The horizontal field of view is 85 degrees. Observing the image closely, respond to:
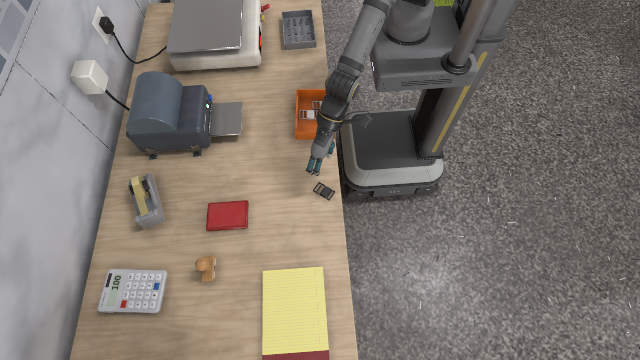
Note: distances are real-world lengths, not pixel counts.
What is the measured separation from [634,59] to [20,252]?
10.252 ft

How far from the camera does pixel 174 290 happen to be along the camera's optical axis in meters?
0.869

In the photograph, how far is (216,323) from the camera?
833mm

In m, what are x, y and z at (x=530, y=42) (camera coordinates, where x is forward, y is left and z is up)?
(2.302, -1.373, 0.897)

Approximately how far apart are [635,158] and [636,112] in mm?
329

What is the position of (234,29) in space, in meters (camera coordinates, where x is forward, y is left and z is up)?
(1.132, 0.274, 0.483)

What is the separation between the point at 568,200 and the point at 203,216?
1.803m

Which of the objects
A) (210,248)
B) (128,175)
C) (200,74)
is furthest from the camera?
(200,74)

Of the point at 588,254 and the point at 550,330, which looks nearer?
the point at 550,330

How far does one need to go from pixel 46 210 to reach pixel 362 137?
1263 millimetres

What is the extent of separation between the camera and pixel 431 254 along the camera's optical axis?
169.9 cm

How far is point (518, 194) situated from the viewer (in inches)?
71.97

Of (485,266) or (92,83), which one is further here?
(485,266)

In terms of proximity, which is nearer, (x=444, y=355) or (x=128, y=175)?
(x=128, y=175)

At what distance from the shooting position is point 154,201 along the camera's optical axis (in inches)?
37.03

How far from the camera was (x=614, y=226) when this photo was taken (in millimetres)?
1742

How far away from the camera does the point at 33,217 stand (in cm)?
75.4

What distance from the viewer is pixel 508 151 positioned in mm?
1943

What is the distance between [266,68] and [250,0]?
26.6 cm

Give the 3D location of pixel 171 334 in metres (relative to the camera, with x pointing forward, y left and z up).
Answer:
(0.825, 0.347, -0.361)

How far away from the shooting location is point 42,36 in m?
0.817

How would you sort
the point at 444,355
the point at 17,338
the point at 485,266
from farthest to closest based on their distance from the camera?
the point at 485,266
the point at 444,355
the point at 17,338

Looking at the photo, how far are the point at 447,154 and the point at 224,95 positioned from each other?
1298 millimetres
